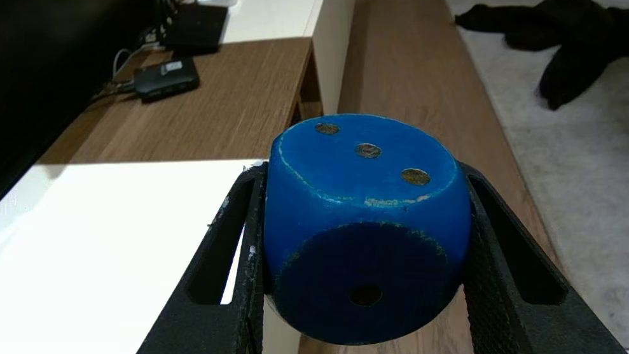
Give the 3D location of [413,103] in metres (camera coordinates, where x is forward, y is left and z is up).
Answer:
(1.339, -0.310, 0.233)

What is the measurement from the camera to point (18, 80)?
0.677 m

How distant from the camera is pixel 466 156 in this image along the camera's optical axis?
3.643 feet

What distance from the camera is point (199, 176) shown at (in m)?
0.536

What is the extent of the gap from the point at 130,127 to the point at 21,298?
29.1 cm

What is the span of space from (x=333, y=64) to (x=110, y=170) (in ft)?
2.185

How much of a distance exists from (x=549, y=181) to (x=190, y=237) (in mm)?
885

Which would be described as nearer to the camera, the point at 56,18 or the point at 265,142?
the point at 265,142

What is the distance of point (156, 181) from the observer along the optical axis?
537 millimetres

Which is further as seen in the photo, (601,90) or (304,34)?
(601,90)

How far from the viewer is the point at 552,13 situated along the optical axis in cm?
142.2

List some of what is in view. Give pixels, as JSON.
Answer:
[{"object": "blue die", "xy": [365, 228]}]

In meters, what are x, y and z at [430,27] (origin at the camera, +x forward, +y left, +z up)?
(1.711, -0.464, 0.605)

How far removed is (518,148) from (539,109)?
194 mm

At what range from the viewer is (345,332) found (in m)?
0.097

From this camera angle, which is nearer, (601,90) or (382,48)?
(601,90)

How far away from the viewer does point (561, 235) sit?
88.2 cm

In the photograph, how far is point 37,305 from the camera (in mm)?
425
